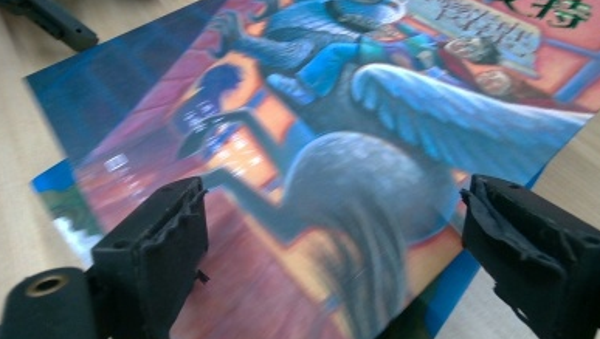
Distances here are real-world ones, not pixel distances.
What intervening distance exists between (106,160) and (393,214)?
4.16 inches

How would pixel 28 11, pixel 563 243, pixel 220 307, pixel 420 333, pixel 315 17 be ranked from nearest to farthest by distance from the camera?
pixel 563 243 → pixel 220 307 → pixel 420 333 → pixel 315 17 → pixel 28 11

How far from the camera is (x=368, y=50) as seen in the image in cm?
14.7

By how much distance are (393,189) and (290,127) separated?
0.044 metres

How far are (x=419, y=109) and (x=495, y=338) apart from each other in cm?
10.4

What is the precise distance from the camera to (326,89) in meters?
0.136

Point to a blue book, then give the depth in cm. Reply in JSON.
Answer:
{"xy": [51, 181], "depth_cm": 15.4}

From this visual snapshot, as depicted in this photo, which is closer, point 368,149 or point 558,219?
point 558,219

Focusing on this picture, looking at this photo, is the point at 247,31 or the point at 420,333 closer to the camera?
the point at 420,333

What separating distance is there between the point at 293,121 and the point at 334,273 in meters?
0.059

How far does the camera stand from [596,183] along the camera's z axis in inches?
7.16

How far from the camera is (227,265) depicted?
91mm

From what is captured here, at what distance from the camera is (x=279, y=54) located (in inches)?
5.90

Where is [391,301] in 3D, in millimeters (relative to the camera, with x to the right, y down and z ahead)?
(25, 35, 90)

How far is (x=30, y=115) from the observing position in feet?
0.720

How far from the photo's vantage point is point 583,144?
0.644 ft

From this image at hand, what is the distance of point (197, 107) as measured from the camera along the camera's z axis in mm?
138

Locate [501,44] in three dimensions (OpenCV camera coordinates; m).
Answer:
(0.086, -0.054, 0.141)
